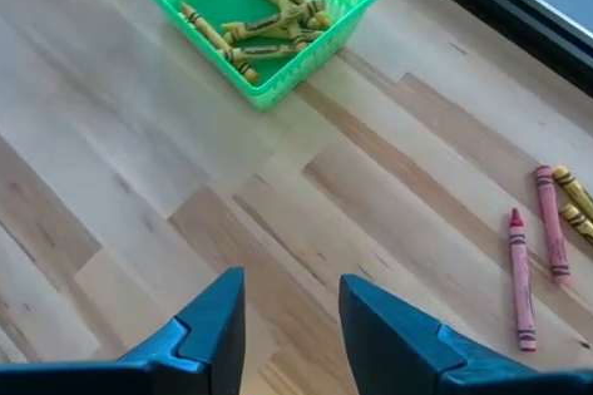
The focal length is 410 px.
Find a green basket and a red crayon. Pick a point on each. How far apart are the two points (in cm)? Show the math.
Green basket: pixel (295, 68), depth ≈ 26.7 cm
Red crayon: pixel (525, 324), depth ≈ 25.4 cm
Offset across the image ≈ 21.9 cm
Depth offset = 26.7 - 25.4 = 1.3 cm
Straight-line distance = sqrt(offset across the image^2 + depth offset^2) = sqrt(21.9^2 + 1.3^2) = 21.9 cm
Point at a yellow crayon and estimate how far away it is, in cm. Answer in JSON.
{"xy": [564, 179], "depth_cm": 27.2}
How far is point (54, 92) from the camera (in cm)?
31.8
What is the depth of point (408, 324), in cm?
7.6
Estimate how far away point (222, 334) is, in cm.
7.0
